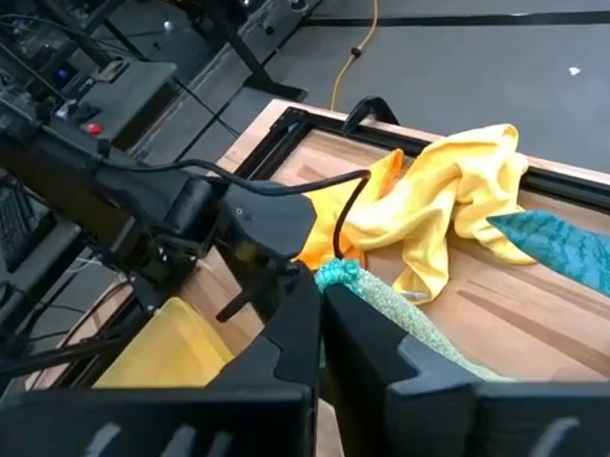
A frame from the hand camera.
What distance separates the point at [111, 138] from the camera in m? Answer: 0.937 m
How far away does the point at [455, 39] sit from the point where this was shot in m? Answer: 2.163 m
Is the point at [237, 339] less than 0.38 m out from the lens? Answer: no
